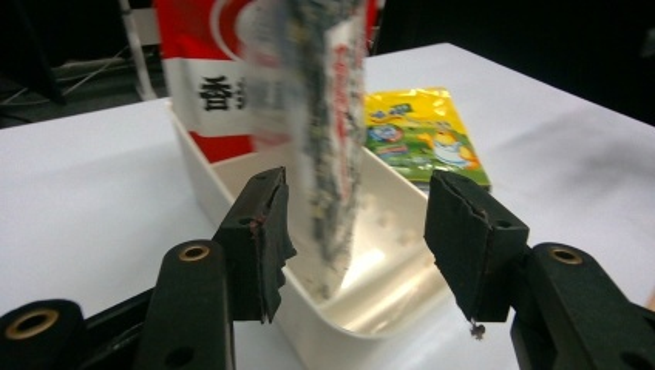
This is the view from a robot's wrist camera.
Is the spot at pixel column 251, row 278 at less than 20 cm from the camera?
Yes.
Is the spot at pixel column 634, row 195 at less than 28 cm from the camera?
No.
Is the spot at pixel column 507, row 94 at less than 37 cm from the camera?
No.
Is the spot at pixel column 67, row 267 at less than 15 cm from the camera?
No.
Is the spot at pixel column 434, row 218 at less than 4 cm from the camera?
No.
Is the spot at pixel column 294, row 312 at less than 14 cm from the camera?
No.
